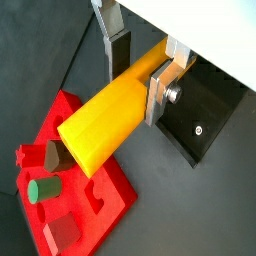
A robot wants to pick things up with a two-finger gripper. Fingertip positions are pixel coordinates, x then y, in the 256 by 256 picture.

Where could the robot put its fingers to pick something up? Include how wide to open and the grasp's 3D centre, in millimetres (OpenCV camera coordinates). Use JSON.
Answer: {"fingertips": [[46, 169], [49, 206]], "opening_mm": 54, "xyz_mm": [-154, 88, 310]}

